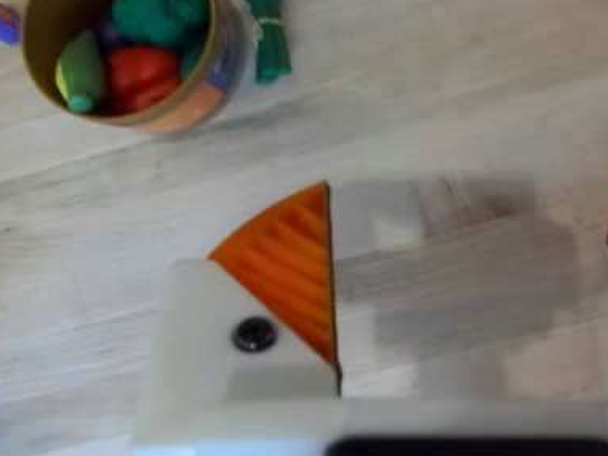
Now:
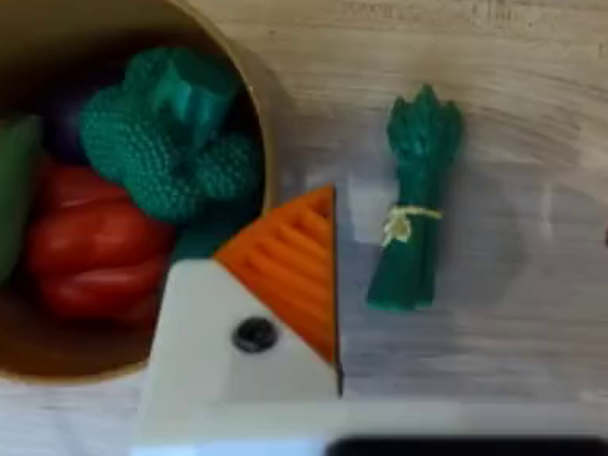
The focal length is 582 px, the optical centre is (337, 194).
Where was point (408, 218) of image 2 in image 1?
[261, 27]
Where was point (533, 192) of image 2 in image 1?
out of view
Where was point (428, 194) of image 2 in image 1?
[268, 11]
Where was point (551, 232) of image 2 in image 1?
[347, 16]
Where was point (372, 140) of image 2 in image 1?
[237, 3]
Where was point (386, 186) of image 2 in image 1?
[252, 24]
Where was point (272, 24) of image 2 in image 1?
out of view
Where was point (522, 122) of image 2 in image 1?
out of view
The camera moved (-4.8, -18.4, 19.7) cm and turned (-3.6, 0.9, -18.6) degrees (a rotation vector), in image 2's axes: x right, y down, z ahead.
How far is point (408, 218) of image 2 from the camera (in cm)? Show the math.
Match in image 1: (261, 27)
Lens distortion: small
Without the rotation = (261, 27) rotated by (3.6, -0.9, 18.6) degrees = (315, -31)
Disparity in y = -31 − 218 = -249 px
Pixels from centre = -31 − 194 = -225 px
Depth = (focal length × move down − pixels from centre × move ahead) / disparity = (582 × (-18.4) − (-225) × 19.7) / (-249) = (-10708.8 − (-4432.5)) / (-249) = -6276.3 / (-249) = 25.2 cm
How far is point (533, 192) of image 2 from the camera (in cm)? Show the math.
Match in image 1: out of view, so can't triangulate
Depth ≈ 27.4 cm
